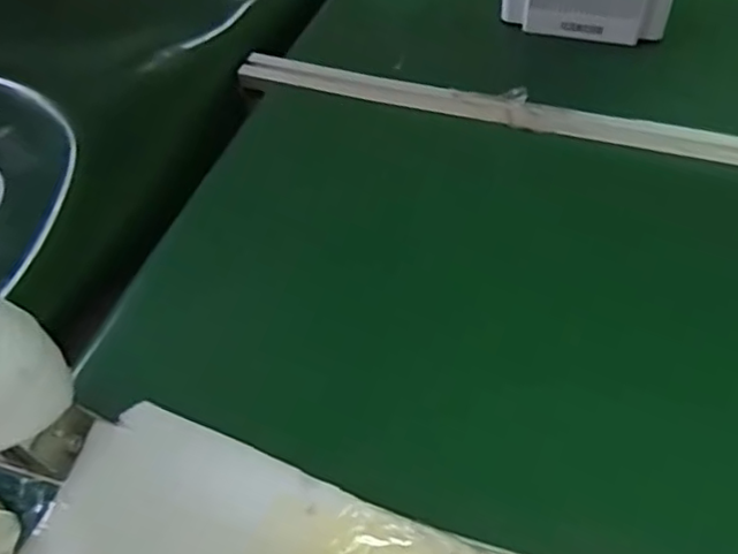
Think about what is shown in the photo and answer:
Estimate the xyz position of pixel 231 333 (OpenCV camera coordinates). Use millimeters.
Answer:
(-125, 50, 679)

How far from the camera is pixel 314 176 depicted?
701mm

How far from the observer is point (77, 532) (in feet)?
1.533

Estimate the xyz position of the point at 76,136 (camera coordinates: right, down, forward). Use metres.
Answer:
(-0.271, -0.136, 0.680)

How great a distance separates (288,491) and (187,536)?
6.6 cm

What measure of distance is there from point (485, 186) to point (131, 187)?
0.352 m

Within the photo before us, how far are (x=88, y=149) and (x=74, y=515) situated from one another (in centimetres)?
35.8

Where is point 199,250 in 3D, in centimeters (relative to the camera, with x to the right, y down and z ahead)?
(-15.2, -2.8, 65.9)

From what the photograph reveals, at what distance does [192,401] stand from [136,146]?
26.3 centimetres

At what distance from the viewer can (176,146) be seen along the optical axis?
2.444 ft

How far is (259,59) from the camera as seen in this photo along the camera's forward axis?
2.576ft

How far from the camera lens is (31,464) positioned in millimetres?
479

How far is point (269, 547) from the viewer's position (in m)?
0.454

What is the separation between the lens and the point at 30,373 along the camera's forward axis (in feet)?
1.418

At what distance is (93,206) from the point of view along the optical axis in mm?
682

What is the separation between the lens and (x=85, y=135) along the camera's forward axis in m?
0.692
